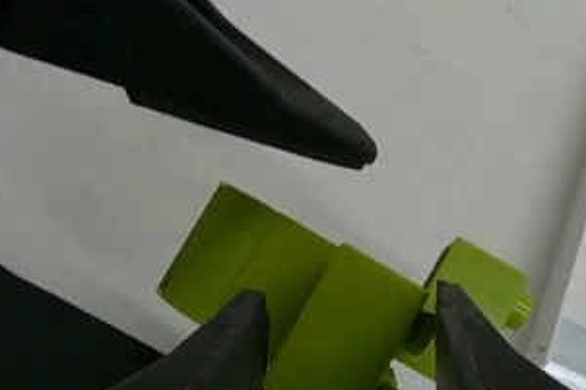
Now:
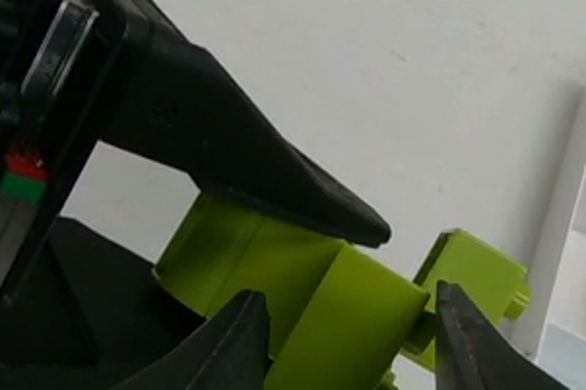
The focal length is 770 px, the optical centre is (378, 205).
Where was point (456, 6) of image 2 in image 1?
out of view
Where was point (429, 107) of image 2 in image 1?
[452, 99]
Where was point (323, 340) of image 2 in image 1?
moved
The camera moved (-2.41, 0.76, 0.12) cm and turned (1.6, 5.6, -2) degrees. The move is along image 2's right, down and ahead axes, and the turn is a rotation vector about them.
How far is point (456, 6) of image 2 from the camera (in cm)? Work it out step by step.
Same point in image 1: out of view, so can't triangulate
Depth by eye ≈ 42.9 cm
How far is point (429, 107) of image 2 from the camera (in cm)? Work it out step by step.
Same point in image 1: (452, 99)
Lens distortion: small
With the camera's turn undone = (452, 99) rotated by (-1.6, -5.6, 2) degrees = (380, 123)
Parallax in x = 380 − 429 = -49 px
Pixels from centre = 380 − 378 = 2 px
Depth = (focal length × move right − pixels from centre × move ahead) ÷ parallax = (770 × (-2.41) − 2 × 0.12) ÷ (-49) = (-1855.7 − 0.24) ÷ (-49) = -1855.94 ÷ (-49) = 37.9 cm
